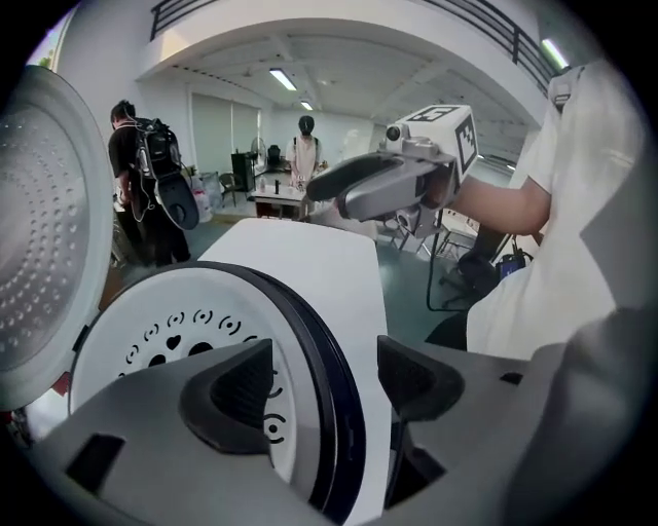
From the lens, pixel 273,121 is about 424.9 centimeters away.
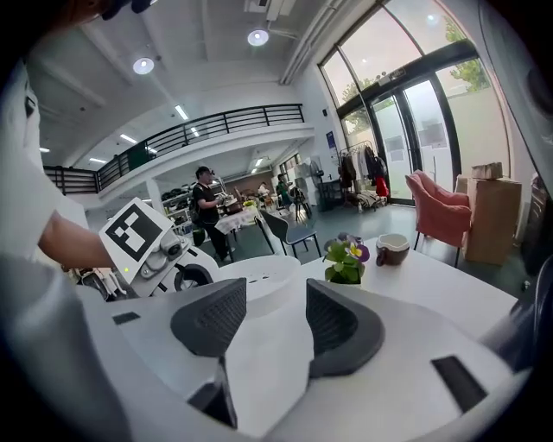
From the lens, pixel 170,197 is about 323.9 centimeters away.
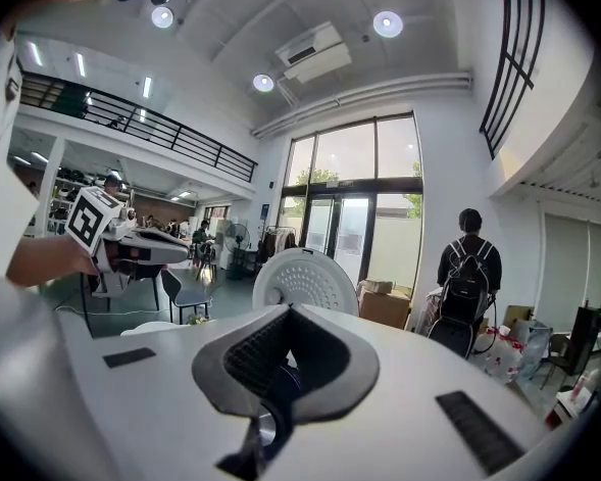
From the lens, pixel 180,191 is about 449.2 centimeters away.
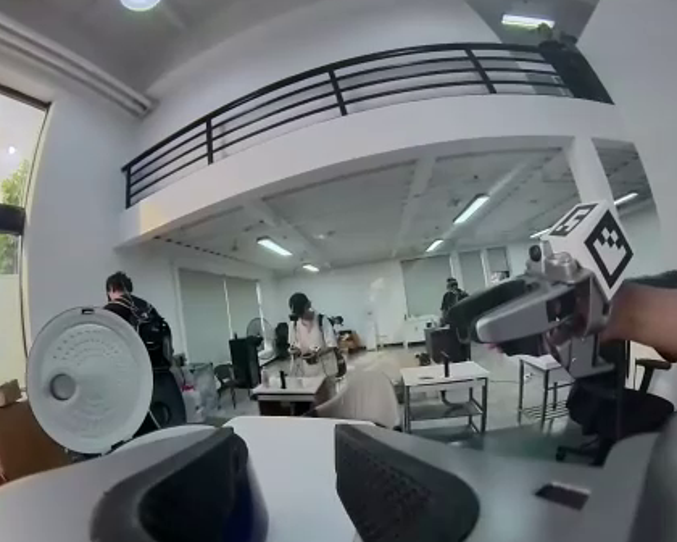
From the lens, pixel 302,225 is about 401.9 centimeters away.
